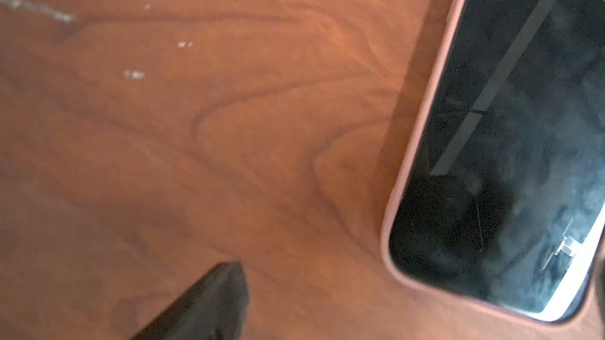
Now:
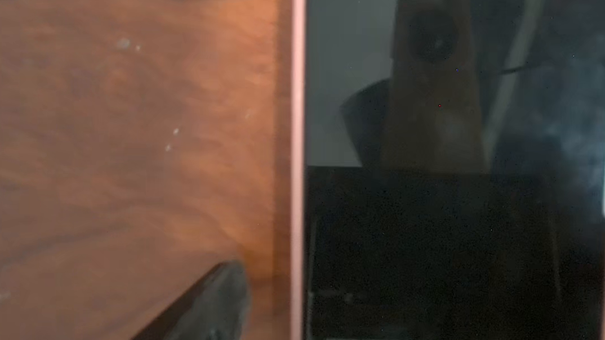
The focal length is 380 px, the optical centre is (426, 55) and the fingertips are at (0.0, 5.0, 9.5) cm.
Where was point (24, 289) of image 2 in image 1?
[205, 44]
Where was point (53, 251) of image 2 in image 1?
[239, 23]
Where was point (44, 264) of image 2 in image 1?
[228, 30]
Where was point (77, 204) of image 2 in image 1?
out of view
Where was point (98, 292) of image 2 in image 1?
[262, 63]
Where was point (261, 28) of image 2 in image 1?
out of view
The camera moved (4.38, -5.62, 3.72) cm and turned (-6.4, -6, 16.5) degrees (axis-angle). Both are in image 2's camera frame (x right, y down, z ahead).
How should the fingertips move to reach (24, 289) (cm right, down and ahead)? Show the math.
In image 1: (205, 44)
Lens distortion: small
Without the rotation = (205, 44) rotated by (6.4, 6, -16.5) degrees = (255, 58)
Parallax in x = 255 - 24 = 231 px
Pixels from centre = 255 - 426 = -171 px
Depth = (focal length · move right - pixels from centre · move ahead) / parallax = (380 · 4.38 - (-171) · 3.72) / 231 = (1664.4 - (-636.12)) / 231 = 2300.52 / 231 = 10.0 cm
Right of the camera ≈ -10.6 cm
Down from the camera ≈ 5.8 cm
Offset = (right, down, depth) - fingertips = (-10.6, 5.8, 10.0) - (0.0, 5.0, 9.5) = (-10.6, 0.8, 0.5) cm
Would closing now pinch that exact spot? no
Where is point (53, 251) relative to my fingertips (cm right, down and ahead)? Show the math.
In image 1: (239, 23)
Lens distortion: small
Without the rotation = (239, 23) rotated by (6.4, 6, -16.5) degrees = (277, 30)
Parallax in x = 277 - 53 = 224 px
Pixels from centre = 277 - 426 = -149 px
Depth = (focal length · move right - pixels from centre · move ahead) / parallax = (380 · 4.38 - (-149) · 3.72) / 224 = (1664.4 - (-554.28)) / 224 = 2218.68 / 224 = 9.9 cm
Right of the camera ≈ -9.7 cm
Down from the camera ≈ 4.8 cm
Offset = (right, down, depth) - fingertips = (-9.7, 4.8, 9.9) - (0.0, 5.0, 9.5) = (-9.7, -0.2, 0.4) cm
Would closing now pinch that exact spot? no
